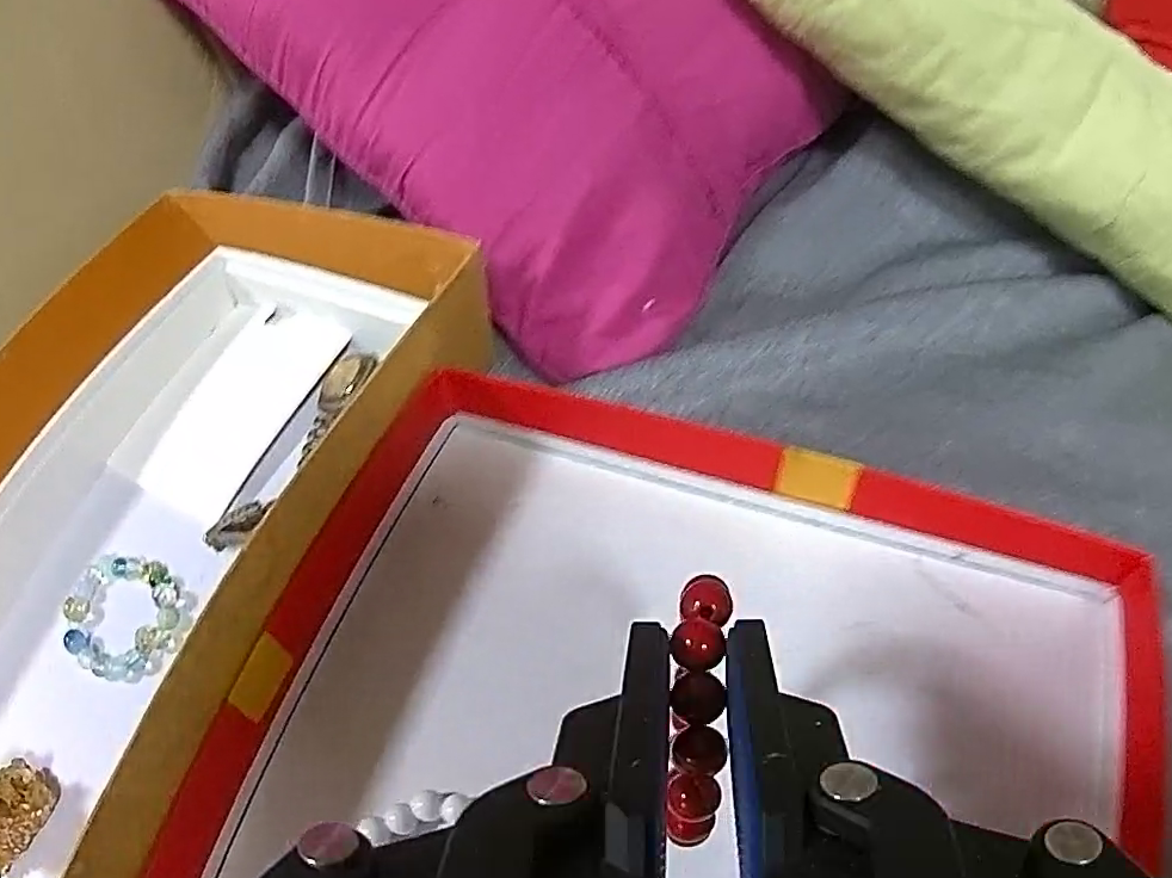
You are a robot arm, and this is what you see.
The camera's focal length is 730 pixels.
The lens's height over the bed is 21 cm.
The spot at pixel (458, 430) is 0 cm above the bed.
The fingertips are 9 cm off the bed.
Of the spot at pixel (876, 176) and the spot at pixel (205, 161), the spot at pixel (876, 176) is lower.
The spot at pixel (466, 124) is 8 cm above the bed.
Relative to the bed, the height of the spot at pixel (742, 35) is 9 cm.
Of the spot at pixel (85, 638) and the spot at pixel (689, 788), the spot at pixel (85, 638) is lower.
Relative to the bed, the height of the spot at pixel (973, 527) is 2 cm.
